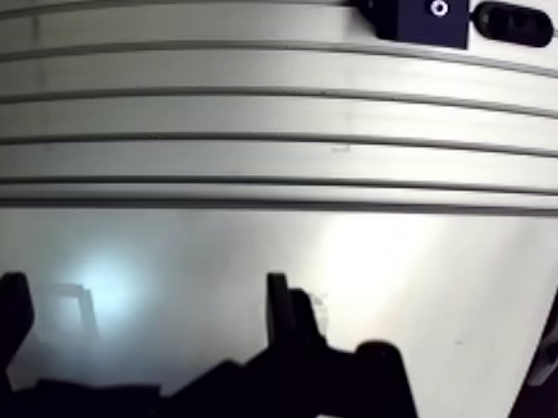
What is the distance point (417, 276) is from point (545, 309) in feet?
0.735

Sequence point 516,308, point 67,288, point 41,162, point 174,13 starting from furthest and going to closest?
point 516,308 > point 67,288 > point 41,162 > point 174,13

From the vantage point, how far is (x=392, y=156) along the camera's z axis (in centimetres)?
54.3

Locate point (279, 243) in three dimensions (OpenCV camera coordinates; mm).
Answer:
(1, 40, 564)

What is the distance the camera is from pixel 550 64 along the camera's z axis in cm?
50.7

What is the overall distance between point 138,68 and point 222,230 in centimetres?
20.3

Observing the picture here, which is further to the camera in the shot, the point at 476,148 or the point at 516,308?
the point at 516,308

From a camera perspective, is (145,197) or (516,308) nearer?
(145,197)

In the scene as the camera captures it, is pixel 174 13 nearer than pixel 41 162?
Yes

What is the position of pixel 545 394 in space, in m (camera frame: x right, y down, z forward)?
(1.338, 0.889, 2.036)

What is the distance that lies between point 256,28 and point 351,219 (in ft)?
0.772

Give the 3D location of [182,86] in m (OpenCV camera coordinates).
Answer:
(-0.100, -0.131, 0.501)

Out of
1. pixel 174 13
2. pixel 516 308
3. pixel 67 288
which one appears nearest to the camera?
pixel 174 13

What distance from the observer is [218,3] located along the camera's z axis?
47.2cm

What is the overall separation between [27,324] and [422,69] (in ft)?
1.549

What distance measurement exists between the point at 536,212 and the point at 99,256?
1.809 feet

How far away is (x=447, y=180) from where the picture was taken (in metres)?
0.555

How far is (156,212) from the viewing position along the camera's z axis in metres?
0.539

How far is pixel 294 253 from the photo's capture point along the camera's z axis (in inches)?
22.37

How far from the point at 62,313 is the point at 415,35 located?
0.528m

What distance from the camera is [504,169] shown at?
0.554 m

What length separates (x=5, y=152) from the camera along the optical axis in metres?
0.514

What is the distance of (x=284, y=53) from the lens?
49.6cm
